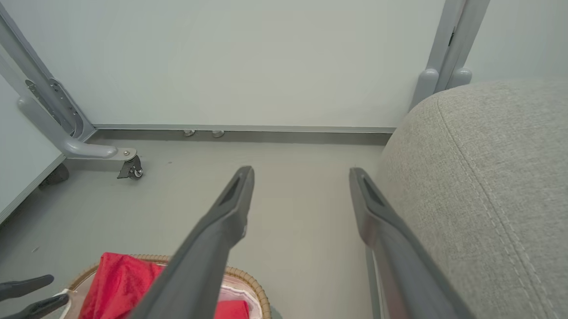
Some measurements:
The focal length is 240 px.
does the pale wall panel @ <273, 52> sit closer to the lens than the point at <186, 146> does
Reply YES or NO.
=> YES
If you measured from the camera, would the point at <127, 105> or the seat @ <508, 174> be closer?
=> the seat @ <508, 174>
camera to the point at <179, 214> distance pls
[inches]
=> 23 inches
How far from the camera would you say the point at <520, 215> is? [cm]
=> 15 centimeters
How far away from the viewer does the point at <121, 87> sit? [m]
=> 0.64 meters
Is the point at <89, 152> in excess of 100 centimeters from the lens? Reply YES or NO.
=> NO
